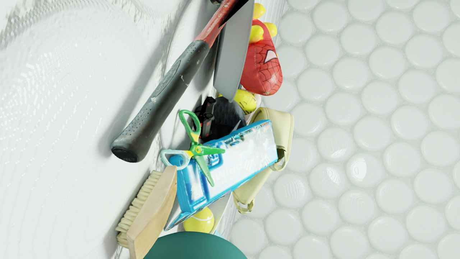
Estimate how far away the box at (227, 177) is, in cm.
59.7
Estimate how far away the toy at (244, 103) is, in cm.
76.9
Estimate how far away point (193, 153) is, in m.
0.482
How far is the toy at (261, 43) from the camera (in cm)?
76.5
